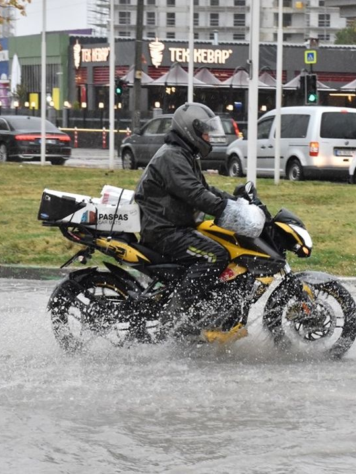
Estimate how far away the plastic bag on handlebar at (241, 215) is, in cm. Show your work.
Opposite edges: (223, 209), (263, 227)
Real size ≈ 29.3 cm
Size in pixels = √((263 - 223)² + (227 - 209)²) = 44 px
Focal length ≈ 1160 px
Distance = focal length · real size / size in pixels = 1160 · 29.3 / 44 = 772.5 cm
